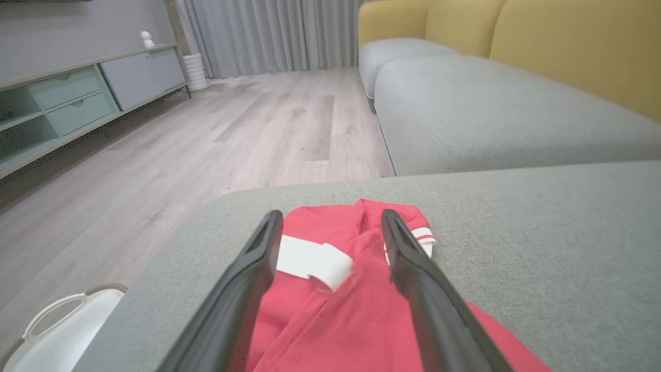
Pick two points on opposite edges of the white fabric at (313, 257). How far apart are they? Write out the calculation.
Actual size: about 2.4 cm
Opposite edges: (306, 278), (319, 244)
Apparent size = sqrt((319 - 306)^2 + (278 - 244)^2) = 36 px
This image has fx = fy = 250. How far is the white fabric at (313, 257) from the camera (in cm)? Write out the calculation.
Depth = focal length * actual size / apparent size = 250 * 2.4 / 36 = 16.7 cm
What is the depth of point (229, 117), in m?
1.872
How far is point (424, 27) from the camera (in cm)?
220.3
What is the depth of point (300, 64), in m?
3.212
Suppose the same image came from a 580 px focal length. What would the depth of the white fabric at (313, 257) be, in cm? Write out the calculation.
Depth = focal length * actual size / apparent size = 580 * 2.4 / 36 = 38.7 cm
